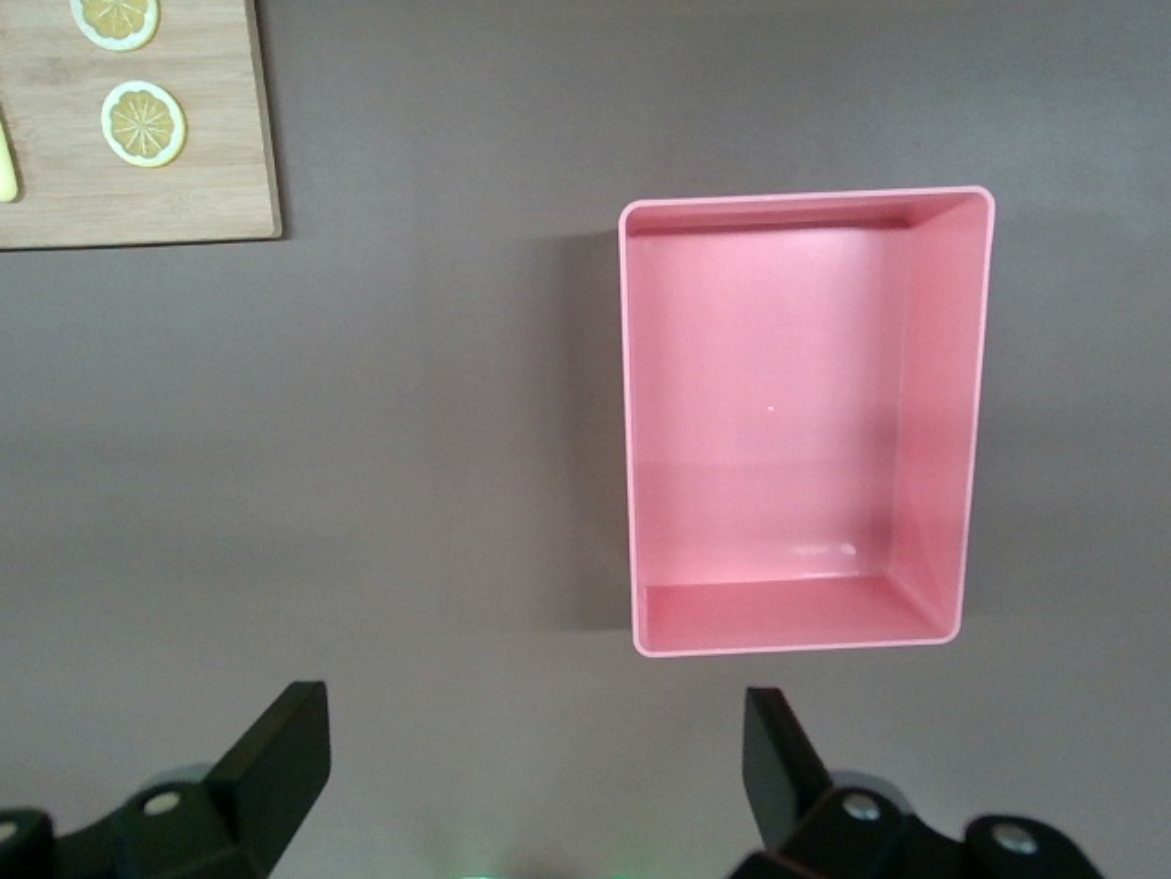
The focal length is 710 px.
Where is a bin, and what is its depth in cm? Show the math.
Location: (961, 405)
Edges: (627, 429), (978, 416)
Apparent size = √((978 − 627)² + (429 − 416)²) = 351 px
Physical size ≈ 25.5 cm
Depth = focal length × physical size ÷ apparent size = 710 × 25.5 ÷ 351 = 51.6 cm
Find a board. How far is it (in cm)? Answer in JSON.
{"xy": [185, 184], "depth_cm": 52.7}
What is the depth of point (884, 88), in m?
0.523
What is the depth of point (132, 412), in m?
0.578
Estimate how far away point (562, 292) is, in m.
0.558
